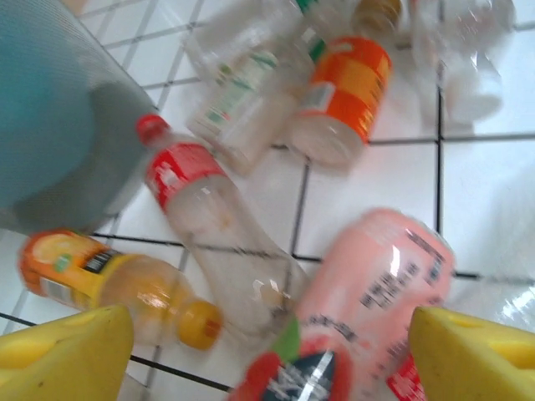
(1) To slide the orange juice bottle near (109,288) away from the centre of the photo, which side of it should I push, right or left?
Solution: Right.
(2) Which is nearer to bumping into the bottom border of the picture: the red-labelled bottle near (201,210) or the orange juice bottle near (109,288)?
Solution: The orange juice bottle.
(3) If you crop this photo from the top edge downward, is the red-labelled bottle near (201,210) the last of the two to be cut away, compared with the pink-labelled bottle near (376,288)?
Solution: No.
(4) If both were identical tools, which would look smaller to this wrist camera, the orange juice bottle near (109,288) or the pink-labelled bottle near (376,288)?
Solution: The orange juice bottle.
(5) Scanning the photo from left to right, which object comes up first: the red-labelled bottle near (201,210) or the pink-labelled bottle near (376,288)?
Solution: The red-labelled bottle.
(6) To focus on the red-labelled bottle near (201,210) instead of the pink-labelled bottle near (376,288), should a photographer set the lens nearer or farther?
Solution: Farther.
